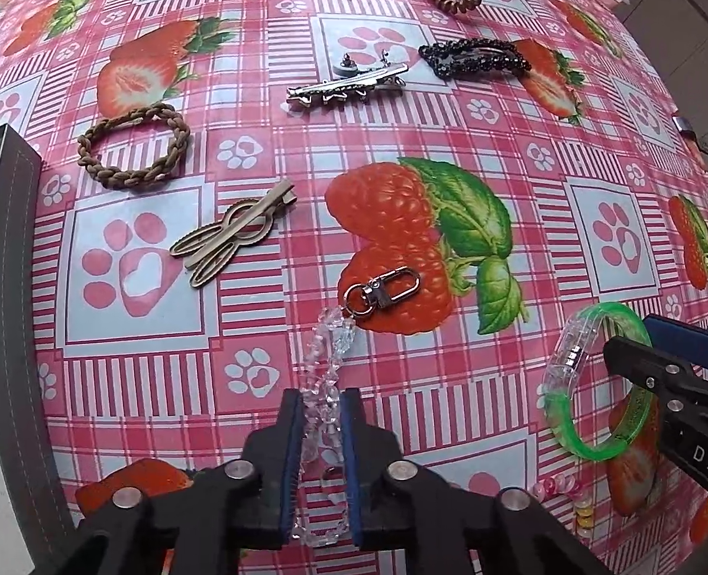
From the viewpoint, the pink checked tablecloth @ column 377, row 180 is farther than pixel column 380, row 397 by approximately 22 mm.
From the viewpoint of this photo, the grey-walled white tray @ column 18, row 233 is 110 mm away.
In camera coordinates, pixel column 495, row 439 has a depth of 136 mm.
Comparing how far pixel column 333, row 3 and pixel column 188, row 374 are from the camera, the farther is pixel column 333, row 3.
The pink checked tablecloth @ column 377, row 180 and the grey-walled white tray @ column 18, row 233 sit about 166 mm from each other.
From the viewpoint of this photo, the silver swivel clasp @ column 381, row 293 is 141 mm away.
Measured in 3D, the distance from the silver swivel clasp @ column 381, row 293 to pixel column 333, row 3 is 197 mm.
